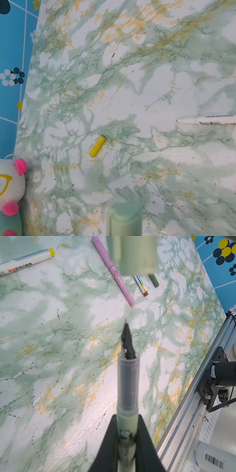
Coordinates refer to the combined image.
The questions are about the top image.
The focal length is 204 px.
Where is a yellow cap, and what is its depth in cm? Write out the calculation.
Location: (97, 145)
Opposite edges: (90, 156), (104, 136)
Size in the image = sqrt((104 - 90)**2 + (156 - 136)**2) = 24 px
Actual size ~ 4.2 cm
Depth = focal length * actual size / size in the image = 204 * 4.2 / 24 = 35.7 cm
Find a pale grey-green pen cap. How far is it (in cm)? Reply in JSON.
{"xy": [124, 224], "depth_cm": 8.6}
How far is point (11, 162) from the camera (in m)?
0.477
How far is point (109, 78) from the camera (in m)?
0.374
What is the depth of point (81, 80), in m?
0.421
